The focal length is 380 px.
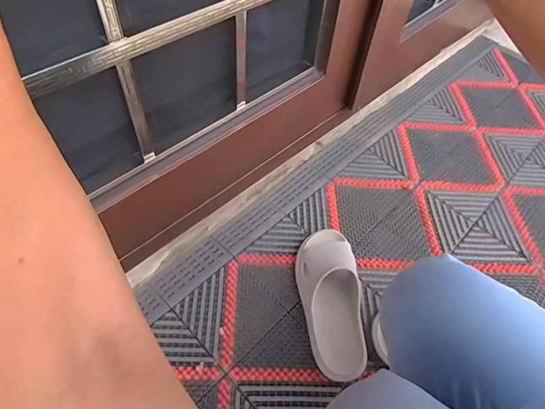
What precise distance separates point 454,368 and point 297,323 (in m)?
0.363

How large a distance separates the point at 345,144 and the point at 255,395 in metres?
0.609

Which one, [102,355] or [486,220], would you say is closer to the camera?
[102,355]

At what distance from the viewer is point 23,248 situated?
16.9 centimetres

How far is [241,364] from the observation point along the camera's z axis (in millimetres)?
626

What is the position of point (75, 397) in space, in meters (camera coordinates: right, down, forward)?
(-0.083, 0.081, 0.160)

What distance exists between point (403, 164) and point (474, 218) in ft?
0.659

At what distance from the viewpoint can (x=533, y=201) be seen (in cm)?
87.9

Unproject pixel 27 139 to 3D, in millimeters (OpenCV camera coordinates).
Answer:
(-125, -33, 190)

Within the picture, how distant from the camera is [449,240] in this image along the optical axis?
807 mm

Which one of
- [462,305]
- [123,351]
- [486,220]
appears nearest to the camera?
[123,351]

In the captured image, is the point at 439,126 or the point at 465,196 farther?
the point at 439,126

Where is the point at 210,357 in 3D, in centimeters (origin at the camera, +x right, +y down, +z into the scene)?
(-10.3, 25.5, 63.4)

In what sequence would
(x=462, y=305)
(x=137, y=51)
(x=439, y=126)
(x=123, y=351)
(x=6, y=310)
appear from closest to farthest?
(x=6, y=310)
(x=123, y=351)
(x=462, y=305)
(x=137, y=51)
(x=439, y=126)

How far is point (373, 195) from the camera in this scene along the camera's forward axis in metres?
0.861

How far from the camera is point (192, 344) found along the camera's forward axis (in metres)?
0.640

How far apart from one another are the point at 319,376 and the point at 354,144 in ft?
1.820

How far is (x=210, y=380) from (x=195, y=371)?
0.094 ft

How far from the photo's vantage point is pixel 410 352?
0.354 meters

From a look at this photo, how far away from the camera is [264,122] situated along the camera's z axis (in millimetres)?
871

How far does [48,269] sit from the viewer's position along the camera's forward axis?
17.5 cm

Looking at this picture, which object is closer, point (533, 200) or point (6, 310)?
point (6, 310)

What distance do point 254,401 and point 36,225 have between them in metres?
0.528
